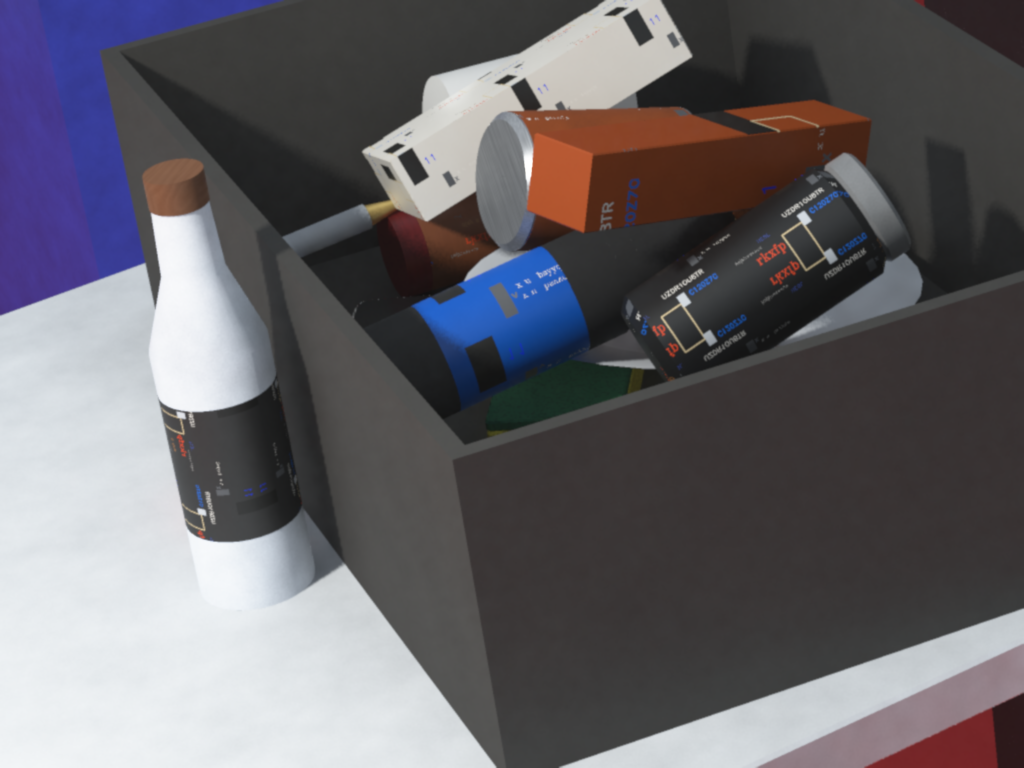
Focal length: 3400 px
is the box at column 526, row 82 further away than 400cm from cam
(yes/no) no
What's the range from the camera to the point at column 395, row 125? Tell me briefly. From the lens, the point at column 395, row 125 is about 206cm away.
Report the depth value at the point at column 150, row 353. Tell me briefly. The z-distance from the camera to the point at column 150, row 353 is 168cm.
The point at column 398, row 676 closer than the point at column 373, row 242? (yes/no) yes
